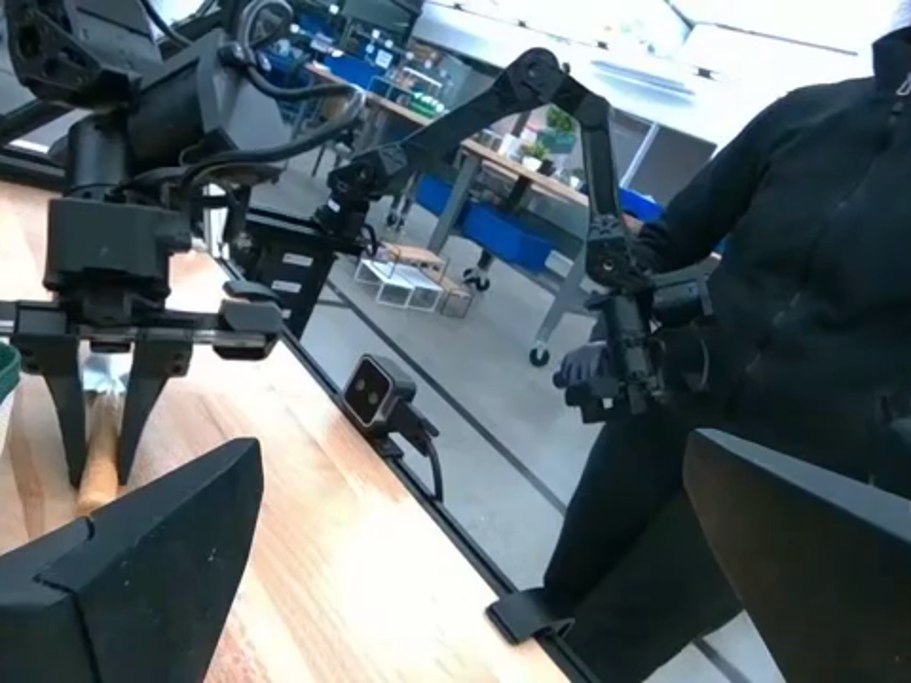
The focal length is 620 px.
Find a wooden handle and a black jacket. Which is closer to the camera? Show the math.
Wooden handle: pixel (97, 484), depth ≈ 30.3 cm
Black jacket: pixel (856, 192), depth ≈ 56.4 cm
Compare the depths: 30.3 < 56.4
Closer to the camera: wooden handle
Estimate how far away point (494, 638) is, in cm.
33.2
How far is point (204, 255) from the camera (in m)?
0.667
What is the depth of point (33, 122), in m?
0.616
